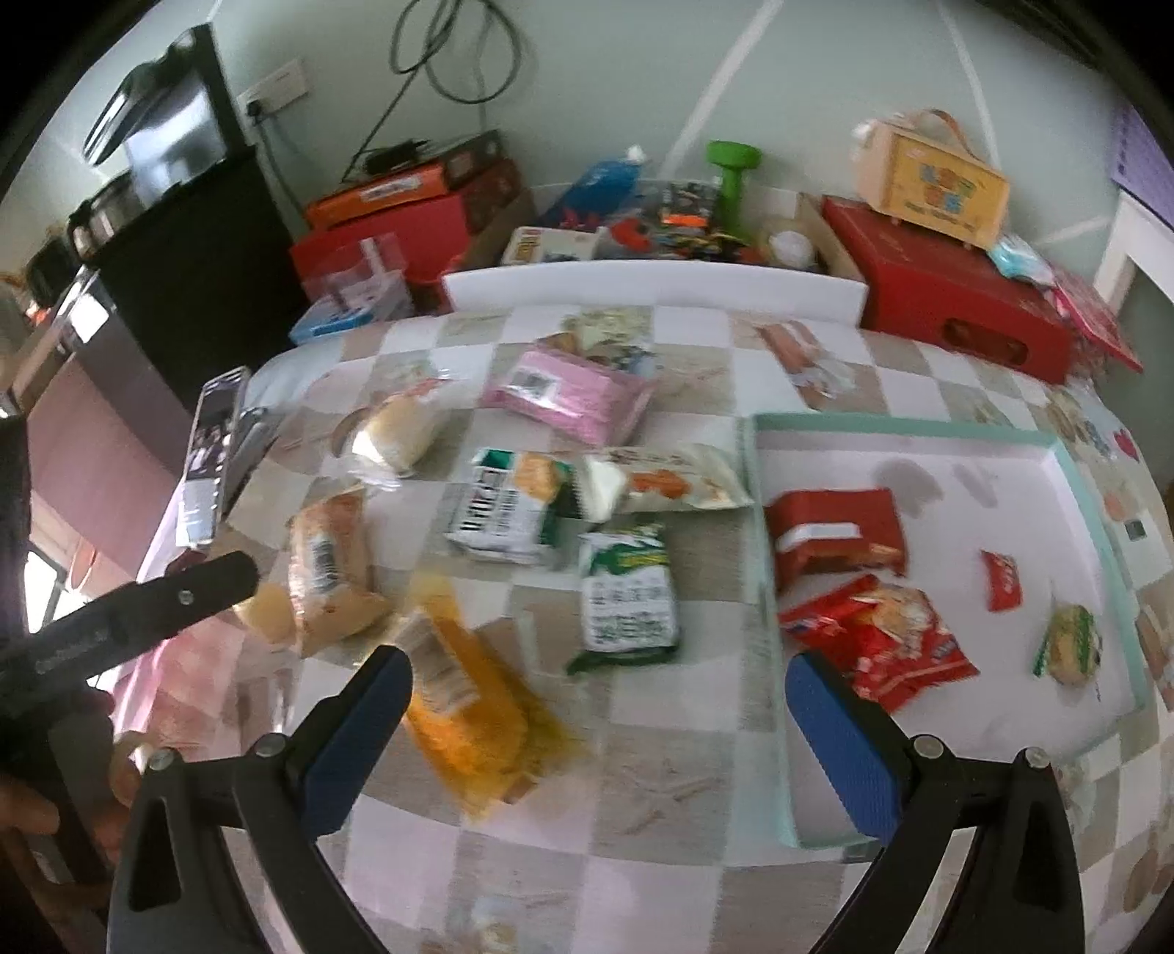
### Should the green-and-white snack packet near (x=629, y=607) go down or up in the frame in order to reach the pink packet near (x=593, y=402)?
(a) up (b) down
(a)

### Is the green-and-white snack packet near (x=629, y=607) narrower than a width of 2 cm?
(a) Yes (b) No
(b)

